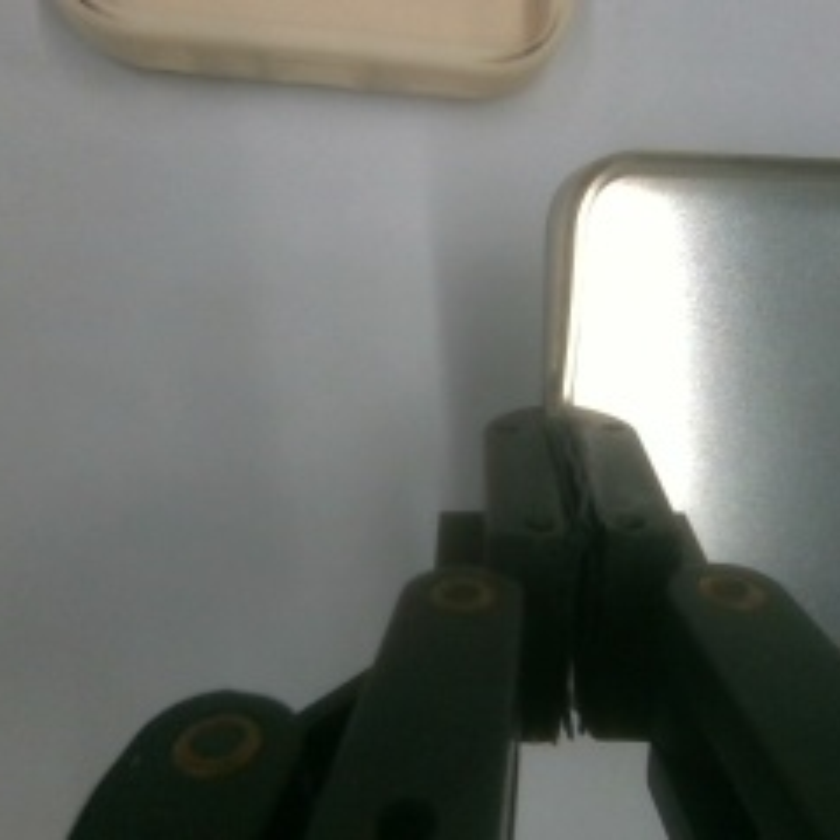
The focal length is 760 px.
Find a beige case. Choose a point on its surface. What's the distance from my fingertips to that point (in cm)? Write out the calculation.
Where the fingertips would meet: pixel (545, 464), depth ≈ 11.2 cm
Beige case: pixel (442, 47), depth ≈ 12.5 cm
Ahead = object depth - fingertip depth = 12.5 - 11.2 = 1.3 cm
Right of the fingertips ≈ -1.6 cm
Down from the fingertips ≈ -6.8 cm
Distance = √(ahead² + right² + down²) = √(1.3² + (-1.6)² + (-6.8)²) = 7.1 cm
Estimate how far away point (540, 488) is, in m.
0.080
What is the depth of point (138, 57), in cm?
12.0
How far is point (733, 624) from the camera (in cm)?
6.5
